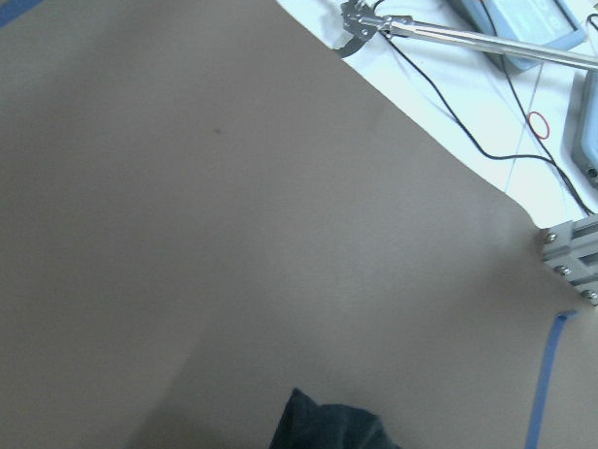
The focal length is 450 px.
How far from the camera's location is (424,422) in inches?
10.27

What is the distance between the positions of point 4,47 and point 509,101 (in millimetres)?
578

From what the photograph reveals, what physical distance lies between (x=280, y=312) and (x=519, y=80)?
56.3 centimetres

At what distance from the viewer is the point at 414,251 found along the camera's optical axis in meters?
0.30

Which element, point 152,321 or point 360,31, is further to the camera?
point 360,31

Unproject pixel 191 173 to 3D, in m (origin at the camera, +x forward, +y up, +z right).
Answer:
(0.248, 0.028, -0.059)

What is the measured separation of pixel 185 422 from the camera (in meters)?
0.20

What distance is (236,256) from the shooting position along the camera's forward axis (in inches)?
9.60

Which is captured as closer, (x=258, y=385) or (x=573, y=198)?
(x=258, y=385)

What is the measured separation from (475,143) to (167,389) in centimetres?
46.8

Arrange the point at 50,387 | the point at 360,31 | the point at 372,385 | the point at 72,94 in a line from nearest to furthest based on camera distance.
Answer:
the point at 50,387, the point at 72,94, the point at 372,385, the point at 360,31

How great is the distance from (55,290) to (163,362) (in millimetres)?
58

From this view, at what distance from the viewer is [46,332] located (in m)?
0.19

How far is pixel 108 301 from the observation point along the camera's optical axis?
20.8cm

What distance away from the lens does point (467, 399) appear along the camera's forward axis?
11.02 inches

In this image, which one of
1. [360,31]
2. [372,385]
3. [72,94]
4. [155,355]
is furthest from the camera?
[360,31]

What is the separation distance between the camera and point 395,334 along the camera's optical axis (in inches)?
10.73

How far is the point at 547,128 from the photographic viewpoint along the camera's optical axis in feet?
2.05

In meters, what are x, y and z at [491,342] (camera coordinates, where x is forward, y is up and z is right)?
(0.304, -0.080, 0.130)

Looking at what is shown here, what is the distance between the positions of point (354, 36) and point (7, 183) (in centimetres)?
37.8

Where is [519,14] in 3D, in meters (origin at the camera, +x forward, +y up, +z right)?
(0.641, 0.299, 0.314)

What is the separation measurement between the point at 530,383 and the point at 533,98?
1.527 feet

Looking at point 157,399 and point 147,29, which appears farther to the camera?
point 147,29
